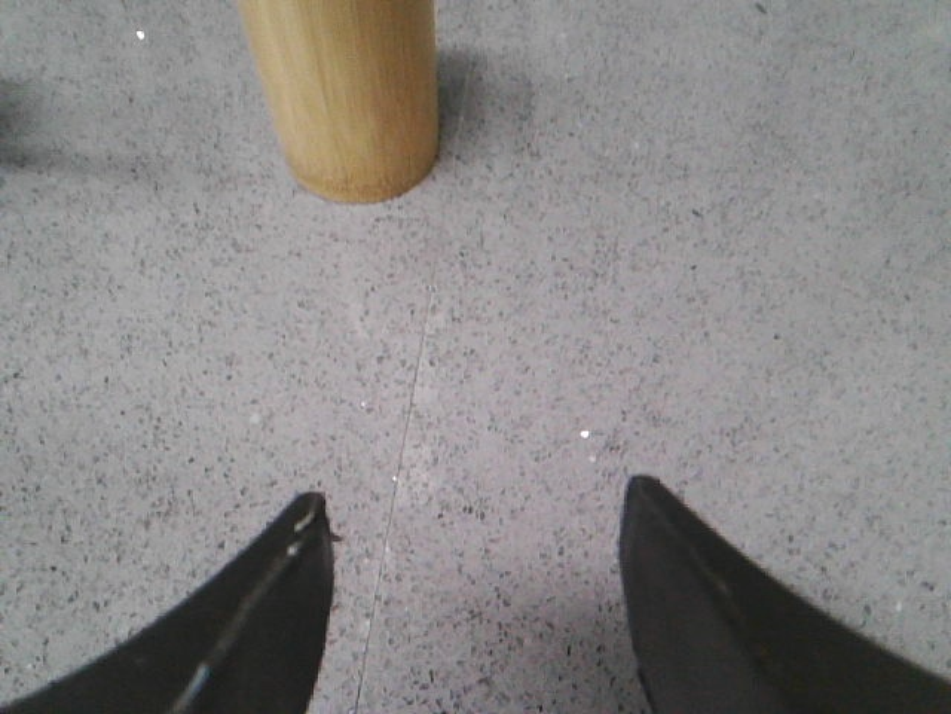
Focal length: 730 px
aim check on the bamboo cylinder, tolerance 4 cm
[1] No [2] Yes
1
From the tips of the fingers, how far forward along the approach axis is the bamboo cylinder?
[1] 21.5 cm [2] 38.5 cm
1
